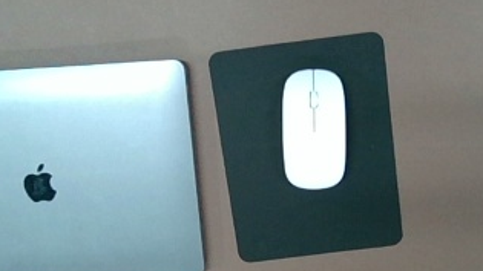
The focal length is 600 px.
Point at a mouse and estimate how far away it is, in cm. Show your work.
Pixel: (315, 126)
Edge pixels: (314, 69), (314, 189)
Apparent span = 189 − 69 = 120 px
Actual span ≈ 11.1 cm
Depth = focal length × actual span / apparent span = 600 × 11.1 / 120 = 55.5 cm
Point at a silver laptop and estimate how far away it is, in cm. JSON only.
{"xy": [25, 176], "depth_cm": 56.9}
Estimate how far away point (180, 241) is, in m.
0.58
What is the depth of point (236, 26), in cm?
54.9
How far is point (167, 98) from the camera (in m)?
0.56
